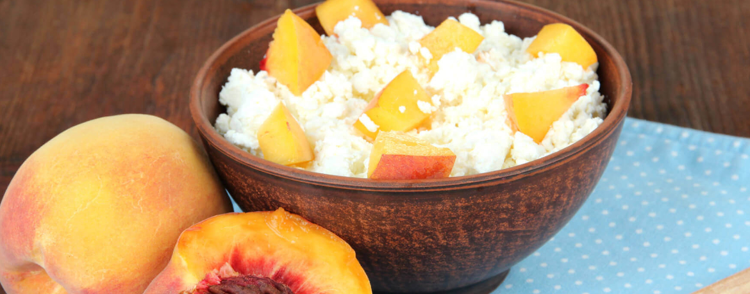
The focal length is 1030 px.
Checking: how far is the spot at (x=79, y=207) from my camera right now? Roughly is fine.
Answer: approximately 0.32 metres
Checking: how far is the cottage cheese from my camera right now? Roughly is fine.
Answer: approximately 0.35 metres
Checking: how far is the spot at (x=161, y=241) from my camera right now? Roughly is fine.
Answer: approximately 0.33 metres
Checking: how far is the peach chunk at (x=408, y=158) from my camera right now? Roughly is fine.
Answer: approximately 0.30 metres
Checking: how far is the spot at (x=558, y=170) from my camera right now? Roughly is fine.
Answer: approximately 0.31 metres
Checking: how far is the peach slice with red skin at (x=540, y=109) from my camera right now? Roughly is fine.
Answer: approximately 0.33 metres
